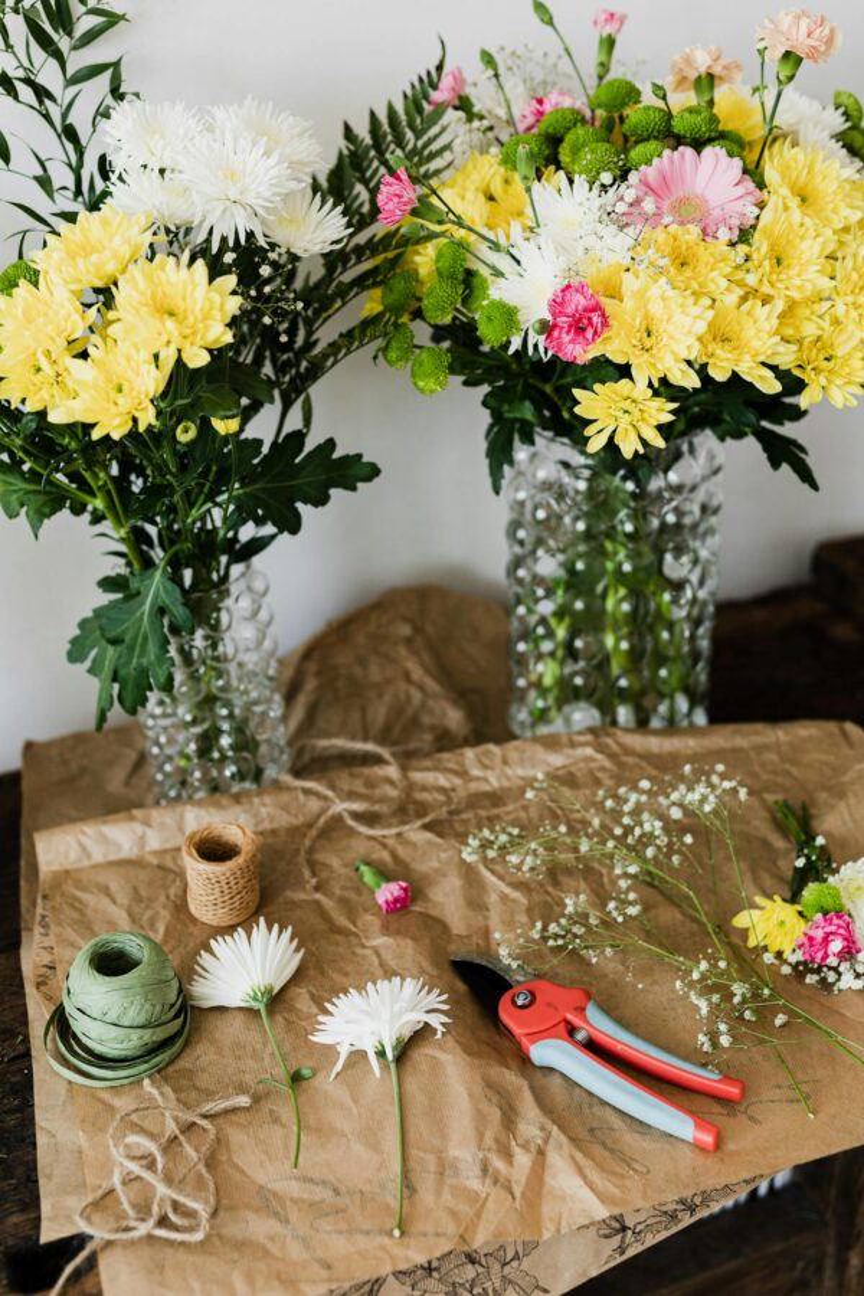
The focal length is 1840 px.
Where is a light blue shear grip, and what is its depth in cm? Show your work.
Pixel: (611, 1087)
Edges: (532, 1044), (693, 1134)
Span in the image = √((693 - 532)² + (1134 - 1044)²) = 184 px
Real span ≈ 10.5 cm
Depth = focal length × real span / span in the image = 1840 × 10.5 / 184 = 105.0 cm
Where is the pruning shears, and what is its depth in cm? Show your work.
Pixel: (581, 1038)
Edges: (451, 961), (719, 1131)
Span in the image = √((719 - 451)² + (1131 - 961)²) = 317 px
Real span ≈ 18.5 cm
Depth = focal length × real span / span in the image = 1840 × 18.5 / 317 = 107.4 cm
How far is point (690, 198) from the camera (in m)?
1.106
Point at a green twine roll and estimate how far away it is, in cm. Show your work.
Pixel: (118, 1013)
Edges: (85, 1083), (151, 941)
Span in the image = √((151 - 85)² + (1083 - 941)²) = 157 px
Real span ≈ 9.1 cm
Depth = focal length × real span / span in the image = 1840 × 9.1 / 157 = 106.6 cm
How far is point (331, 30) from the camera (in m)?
1.306
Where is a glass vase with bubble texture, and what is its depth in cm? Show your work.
Pixel: (611, 588)
Edges: (594, 723), (622, 461)
Span in the image = √((622 - 594)² + (723 - 461)²) = 263 px
Real span ≈ 19.4 cm
Depth = focal length × real span / span in the image = 1840 × 19.4 / 263 = 135.7 cm
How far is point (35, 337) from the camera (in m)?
1.043
